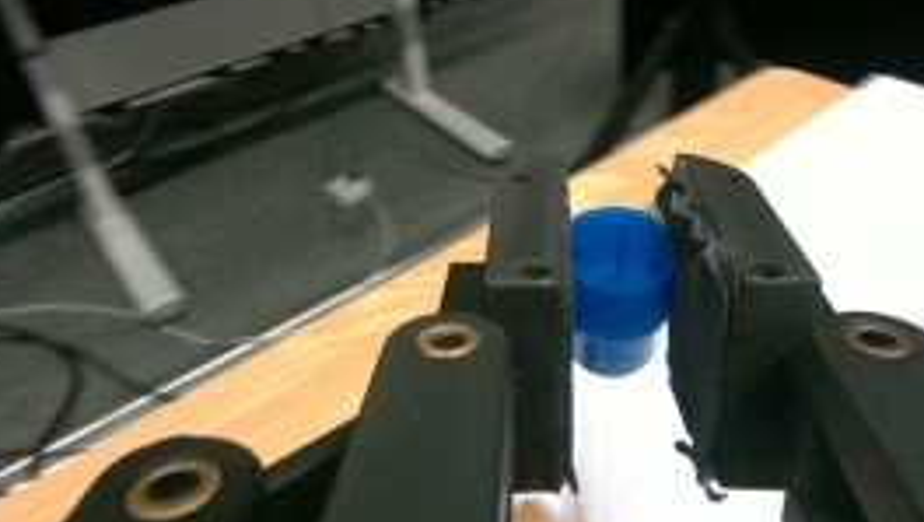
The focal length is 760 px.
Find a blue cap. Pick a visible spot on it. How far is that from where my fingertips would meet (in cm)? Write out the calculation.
Where the fingertips would meet: pixel (616, 241), depth: about 11.2 cm
Blue cap: pixel (621, 239), depth: about 9.0 cm
Forward = object depth - fingertip depth = 9.0 - 11.2 = -2.2 cm
Right of the fingertips: about -0.1 cm
Down from the fingertips: about -0.1 cm
Total distance = sqrt(forward^2 + right^2 + down^2) = sqrt((-2.2)^2 + (-0.1)^2 + (-0.1)^2) = 2.2 cm
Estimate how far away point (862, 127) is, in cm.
55.9
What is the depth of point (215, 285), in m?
1.380
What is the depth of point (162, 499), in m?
0.057
